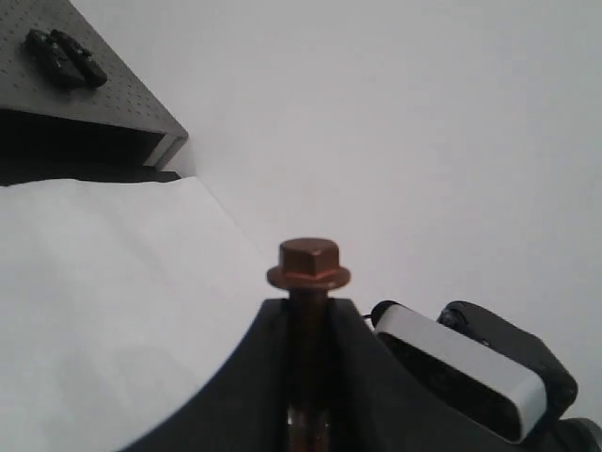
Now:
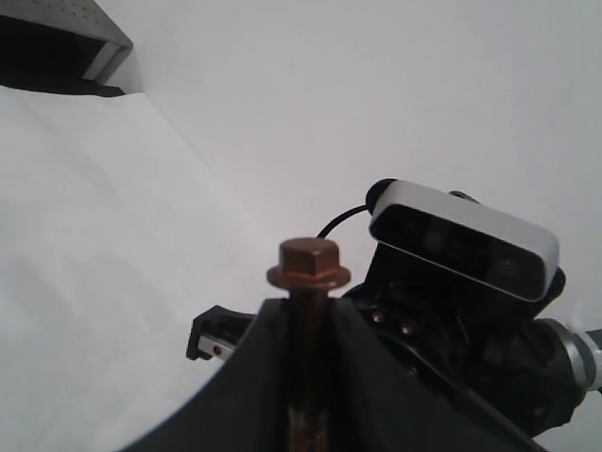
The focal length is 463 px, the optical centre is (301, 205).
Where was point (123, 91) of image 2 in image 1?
[179, 176]
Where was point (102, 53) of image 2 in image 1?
[162, 143]
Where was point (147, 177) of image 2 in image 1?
[193, 256]
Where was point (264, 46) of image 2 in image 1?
[304, 133]
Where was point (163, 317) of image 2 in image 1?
hidden
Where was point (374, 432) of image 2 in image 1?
on the gripper
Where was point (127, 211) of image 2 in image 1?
[172, 289]
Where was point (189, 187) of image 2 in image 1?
[232, 264]
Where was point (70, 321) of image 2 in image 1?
[112, 397]
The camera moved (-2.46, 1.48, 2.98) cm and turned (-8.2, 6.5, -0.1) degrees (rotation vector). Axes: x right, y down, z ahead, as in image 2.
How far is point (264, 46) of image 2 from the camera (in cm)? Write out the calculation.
In image 1: (304, 133)
Lens distortion: small
Without the rotation = (304, 133) rotated by (8.2, -6.5, 0.1) degrees = (251, 62)
Parallax in y = 62 - 46 = 16 px
Pixels from centre = 62 - 205 = -143 px
Depth = (focal length · move down - pixels from centre · move ahead) / parallax = (463 · 1.48 - (-143) · 2.98) / 16 = (685.24 - (-426.14)) / 16 = 1111.38 / 16 = 69.5 cm
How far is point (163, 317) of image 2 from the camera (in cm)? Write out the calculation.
In image 1: hidden, so can't triangulate
Depth ≈ 43.5 cm
